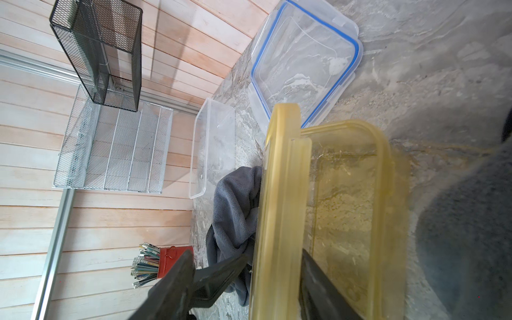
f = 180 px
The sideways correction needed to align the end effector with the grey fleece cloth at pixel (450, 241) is 14.4 centimetres right.
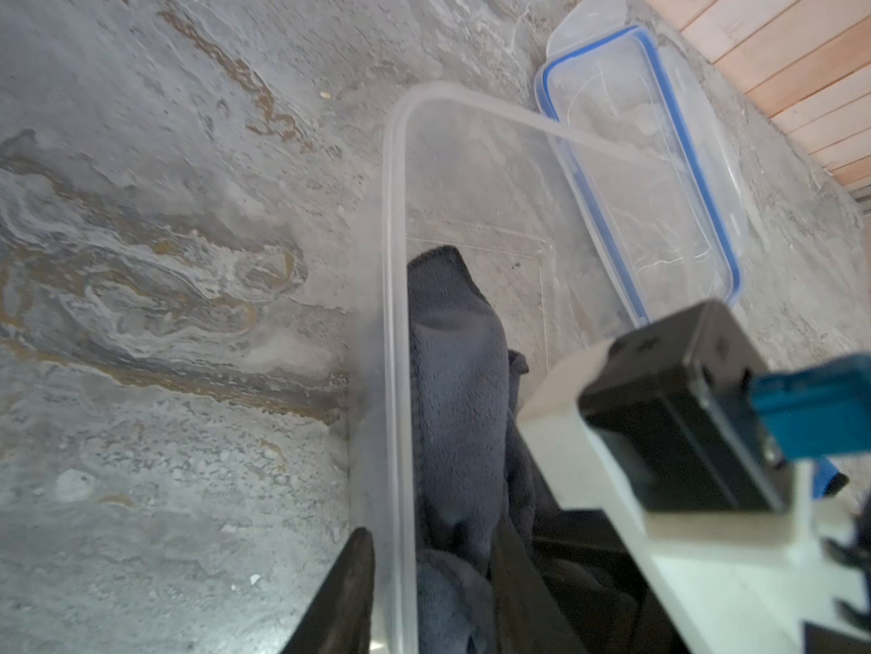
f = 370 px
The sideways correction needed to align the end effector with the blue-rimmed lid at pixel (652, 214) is 17.5 centimetres right.
